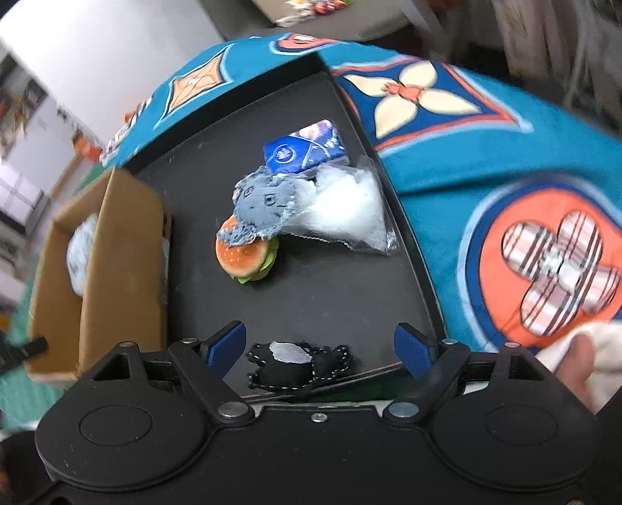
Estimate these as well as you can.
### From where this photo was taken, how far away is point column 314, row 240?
~22.8cm

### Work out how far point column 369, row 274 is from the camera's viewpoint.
~20.5cm

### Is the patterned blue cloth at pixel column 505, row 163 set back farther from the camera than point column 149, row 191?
no

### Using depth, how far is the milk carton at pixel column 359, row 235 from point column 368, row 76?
not in view

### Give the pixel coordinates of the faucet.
faucet not visible

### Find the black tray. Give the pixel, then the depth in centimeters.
column 331, row 295, 20.7cm

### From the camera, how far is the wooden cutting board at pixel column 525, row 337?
no wooden cutting board in view

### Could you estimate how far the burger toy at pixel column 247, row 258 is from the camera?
~20.8cm

